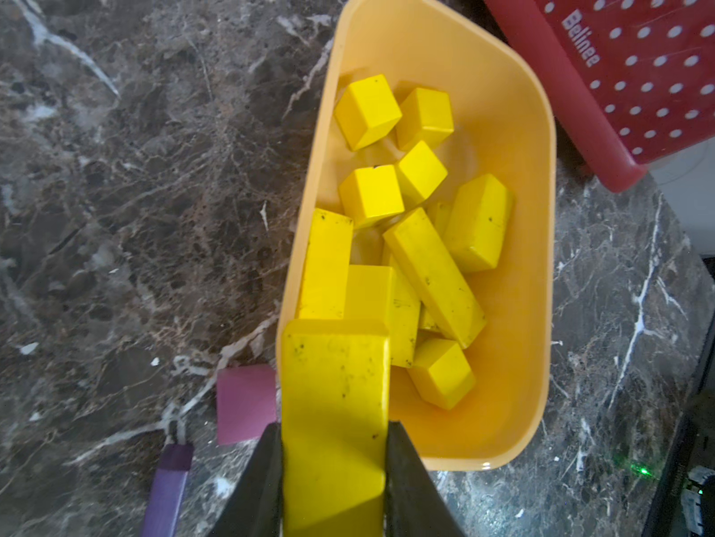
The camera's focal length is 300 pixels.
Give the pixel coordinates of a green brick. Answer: I'd need a view that shows the green brick, and this one doesn't.
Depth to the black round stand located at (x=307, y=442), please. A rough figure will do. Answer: I can't answer that: there isn't a black round stand in the photo.
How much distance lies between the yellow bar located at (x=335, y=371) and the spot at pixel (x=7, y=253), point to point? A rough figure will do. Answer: The segment joining the yellow bar located at (x=335, y=371) and the spot at pixel (x=7, y=253) has a length of 181 millimeters.
